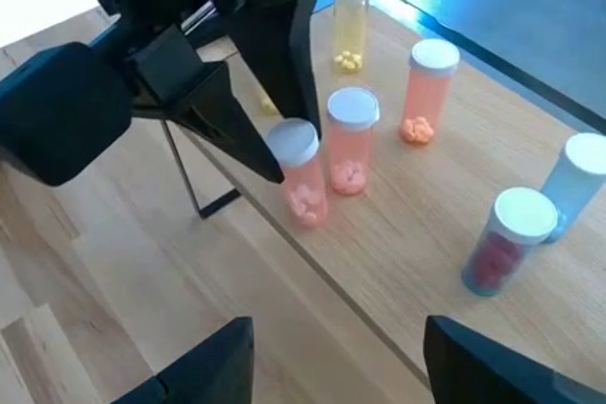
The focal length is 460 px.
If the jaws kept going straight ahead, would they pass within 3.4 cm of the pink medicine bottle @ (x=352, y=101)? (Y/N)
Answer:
N
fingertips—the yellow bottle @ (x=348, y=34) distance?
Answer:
27.5 cm
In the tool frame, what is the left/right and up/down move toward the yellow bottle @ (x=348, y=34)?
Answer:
2.1 cm to the right / 8.8 cm up
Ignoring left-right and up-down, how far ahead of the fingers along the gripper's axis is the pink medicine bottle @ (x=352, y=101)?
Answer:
15.5 cm
